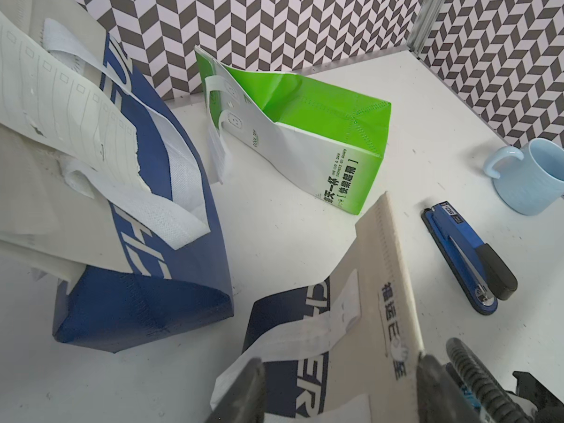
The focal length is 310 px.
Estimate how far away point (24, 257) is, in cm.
13.0
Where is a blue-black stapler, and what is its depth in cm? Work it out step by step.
Location: (488, 282)
Edge pixels: (449, 266), (486, 244)
Apparent size = sqrt((486 - 449)**2 + (266 - 244)**2) = 43 px
Real size ~ 5.7 cm
Depth = focal length * real size / apparent size = 310 * 5.7 / 43 = 41.1 cm
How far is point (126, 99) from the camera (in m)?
0.243
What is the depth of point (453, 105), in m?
0.680
